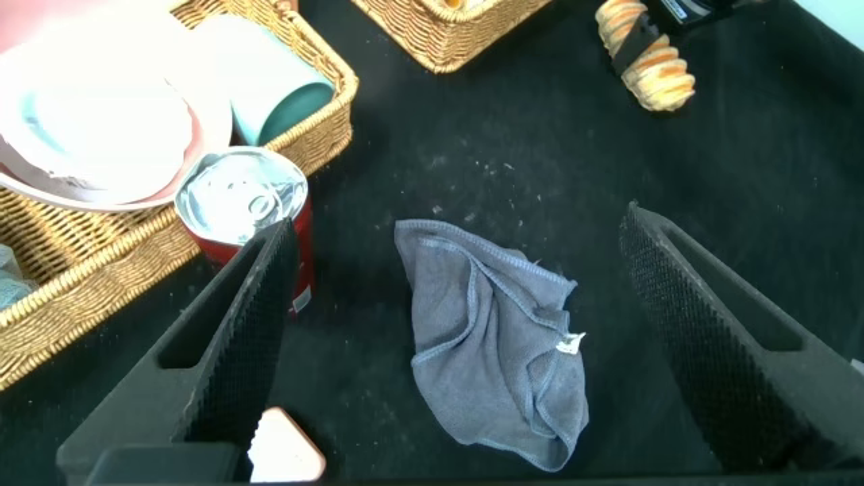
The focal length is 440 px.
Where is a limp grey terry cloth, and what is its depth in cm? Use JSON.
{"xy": [500, 371], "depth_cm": 30.3}
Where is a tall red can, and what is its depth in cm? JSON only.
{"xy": [245, 188], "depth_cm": 20.1}
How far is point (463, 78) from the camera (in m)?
0.441
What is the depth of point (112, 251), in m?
0.255
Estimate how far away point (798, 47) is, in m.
0.565
